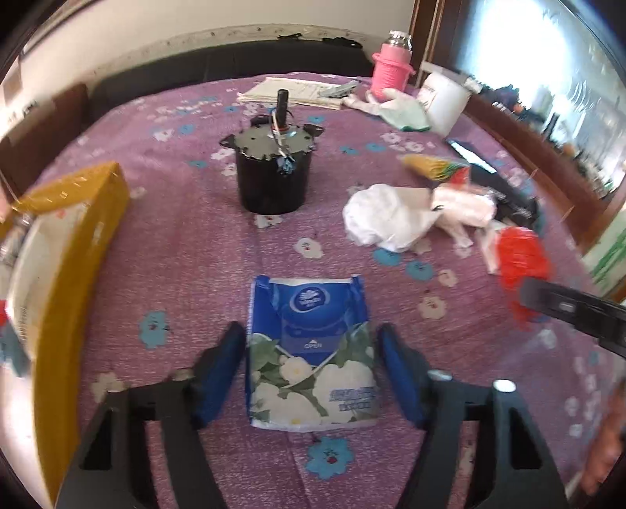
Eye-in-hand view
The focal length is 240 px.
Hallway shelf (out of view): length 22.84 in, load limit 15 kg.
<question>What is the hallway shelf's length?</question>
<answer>22.84 in</answer>
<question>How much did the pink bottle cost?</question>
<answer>I can't tell the pink bottle's price from the photo.</answer>
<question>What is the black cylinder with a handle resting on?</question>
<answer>It is resting on the purple flowered cloth.</answer>
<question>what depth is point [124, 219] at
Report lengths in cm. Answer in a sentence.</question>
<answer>Point [124, 219] sits about 16.0 centimetres away.</answer>
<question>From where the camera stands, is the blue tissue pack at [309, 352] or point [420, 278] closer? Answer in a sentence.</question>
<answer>That's the blue tissue pack at [309, 352].</answer>
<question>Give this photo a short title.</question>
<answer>Gripper Reaching for a Blue Packet</answer>
